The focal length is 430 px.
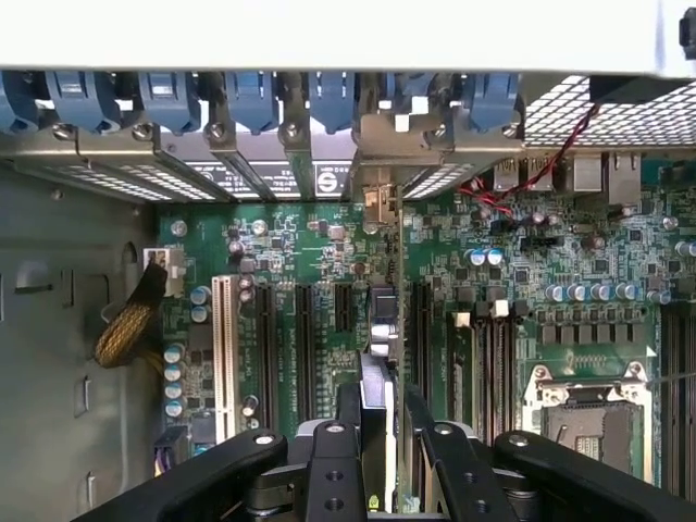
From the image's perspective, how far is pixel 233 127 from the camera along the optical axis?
0.378ft

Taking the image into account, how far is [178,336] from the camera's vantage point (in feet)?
0.730

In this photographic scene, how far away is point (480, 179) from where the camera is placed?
0.219m

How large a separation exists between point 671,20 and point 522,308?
0.502 ft

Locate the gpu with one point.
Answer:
(381, 326)

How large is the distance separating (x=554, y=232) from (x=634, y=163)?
1.94 inches

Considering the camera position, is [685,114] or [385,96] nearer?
[385,96]

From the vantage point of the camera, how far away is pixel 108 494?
0.180 meters

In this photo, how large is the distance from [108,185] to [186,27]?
106mm

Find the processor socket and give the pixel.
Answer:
[582,408]

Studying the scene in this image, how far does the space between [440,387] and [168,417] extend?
0.145m

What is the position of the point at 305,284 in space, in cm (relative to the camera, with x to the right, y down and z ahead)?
(-2.2, 0.9, 22.2)

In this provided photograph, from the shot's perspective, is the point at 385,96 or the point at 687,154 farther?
the point at 687,154

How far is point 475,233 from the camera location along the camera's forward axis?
0.231 meters

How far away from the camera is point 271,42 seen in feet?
0.244

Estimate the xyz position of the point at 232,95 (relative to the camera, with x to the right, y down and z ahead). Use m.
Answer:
(-0.028, -0.041, 0.103)

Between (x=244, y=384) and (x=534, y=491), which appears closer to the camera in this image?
(x=534, y=491)

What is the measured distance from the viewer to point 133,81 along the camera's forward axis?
0.352 feet

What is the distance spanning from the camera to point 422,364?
8.98 inches

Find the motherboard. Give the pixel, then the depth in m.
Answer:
[294, 250], 0.226 m
